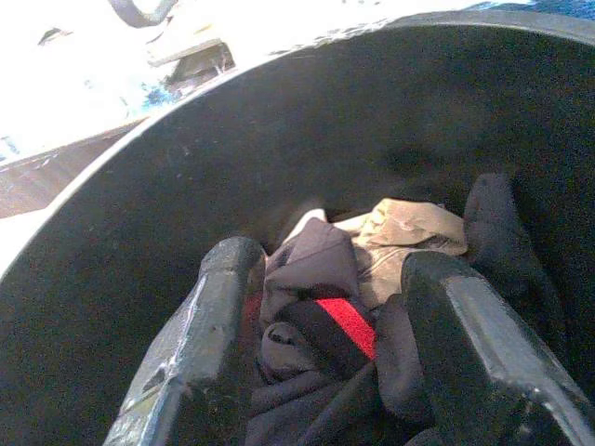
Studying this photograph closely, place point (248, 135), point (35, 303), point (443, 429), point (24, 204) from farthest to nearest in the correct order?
1. point (24, 204)
2. point (248, 135)
3. point (35, 303)
4. point (443, 429)

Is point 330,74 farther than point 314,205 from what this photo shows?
No

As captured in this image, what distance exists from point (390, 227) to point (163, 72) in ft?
1.06

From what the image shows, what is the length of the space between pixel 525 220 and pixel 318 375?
13.9 centimetres

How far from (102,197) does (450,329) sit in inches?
8.30

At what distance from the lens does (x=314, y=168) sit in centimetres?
27.4

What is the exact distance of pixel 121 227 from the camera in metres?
0.23

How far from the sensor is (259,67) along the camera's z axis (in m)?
0.22

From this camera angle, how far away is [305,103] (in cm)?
23.6

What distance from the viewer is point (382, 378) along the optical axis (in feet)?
0.59

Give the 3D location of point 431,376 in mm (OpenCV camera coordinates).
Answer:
(29, 35, 83)

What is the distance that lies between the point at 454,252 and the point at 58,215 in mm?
233

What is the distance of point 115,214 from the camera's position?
228mm

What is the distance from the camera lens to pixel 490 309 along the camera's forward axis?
6.7 centimetres

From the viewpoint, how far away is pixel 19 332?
0.18 metres

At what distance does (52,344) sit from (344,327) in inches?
6.34

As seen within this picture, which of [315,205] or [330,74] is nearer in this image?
[330,74]

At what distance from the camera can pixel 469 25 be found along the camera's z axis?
0.17 metres

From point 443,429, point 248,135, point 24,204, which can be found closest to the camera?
point 443,429

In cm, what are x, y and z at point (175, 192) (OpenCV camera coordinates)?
(-8.5, -1.9, 25.2)

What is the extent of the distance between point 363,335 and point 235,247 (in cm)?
16.2

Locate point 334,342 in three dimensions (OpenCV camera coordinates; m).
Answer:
(0.019, 0.069, 0.214)

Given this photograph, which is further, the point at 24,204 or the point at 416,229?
the point at 24,204
